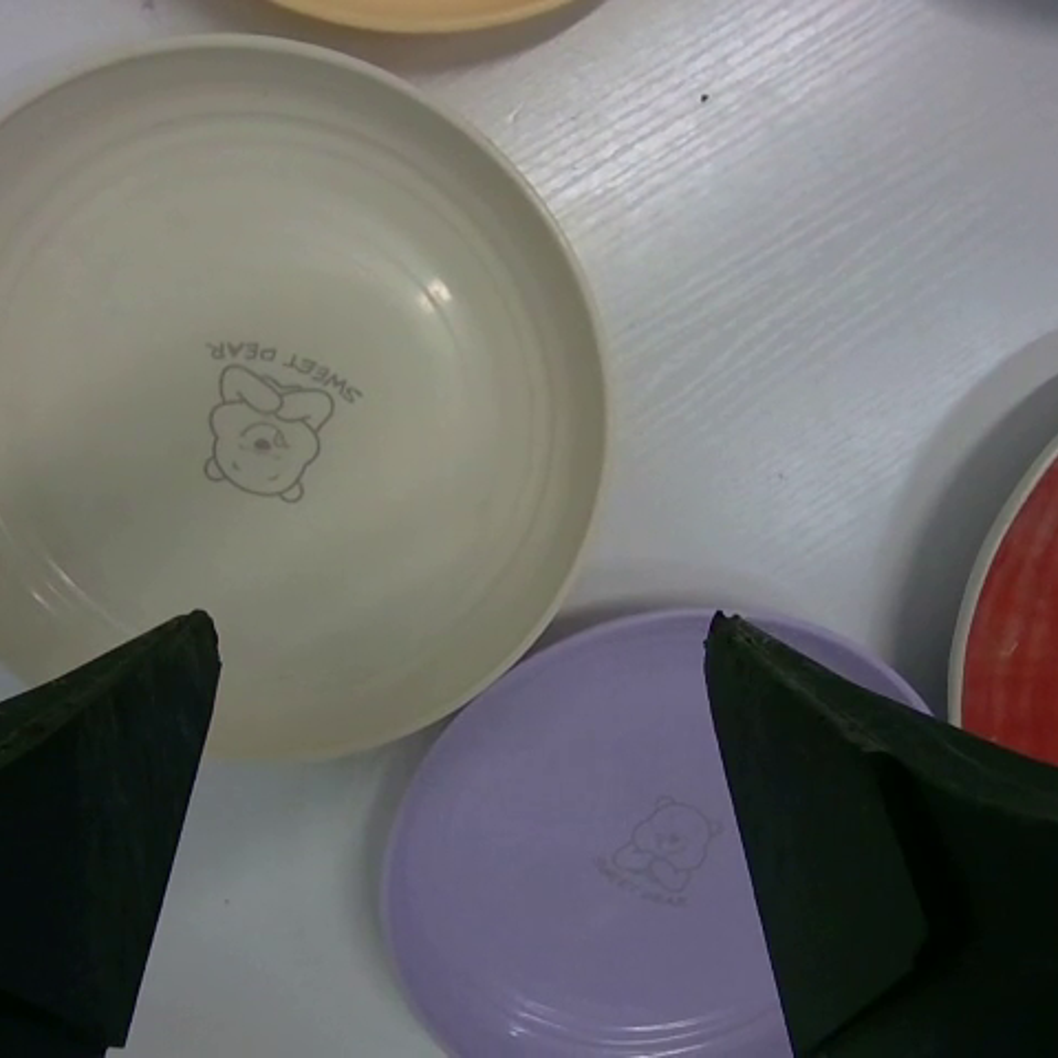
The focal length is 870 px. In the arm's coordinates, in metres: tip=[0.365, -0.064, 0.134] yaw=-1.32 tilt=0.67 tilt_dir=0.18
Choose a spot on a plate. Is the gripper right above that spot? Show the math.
Plate: pixel (236, 331)
Where the gripper would land: (453, 512)
Gap right in the picture ≈ -0.061 m
Gap up in the picture ≈ 0.055 m
Picture right, in the arm's axes = (cos(yaw), sin(yaw)) = (cos(-1.32), sin(-1.32)) = (0.248, -0.969)
Picture up, in the arm's axes = (-sin(yaw), cos(yaw)) = (0.969, 0.248)
Move = gap right * picture right + gap up * picture up = -0.061 * (0.248, -0.969) + 0.055 * (0.969, 0.248) = (0.038, 0.073) m
New position = tip + move = (0.365, -0.064) + (0.038, 0.073) = (0.403, 0.009) m
Length of the move = sqrt(0.038^2 + 0.073^2) = 0.082 m
Lined up (within 0.02 m)? 0.082 >= 0.02, so no
